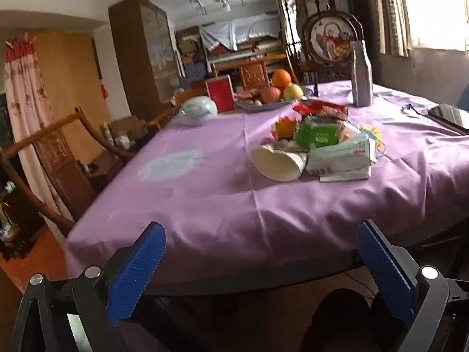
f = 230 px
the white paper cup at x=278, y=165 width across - 0.04 m.
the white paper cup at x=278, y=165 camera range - 0.35 m.
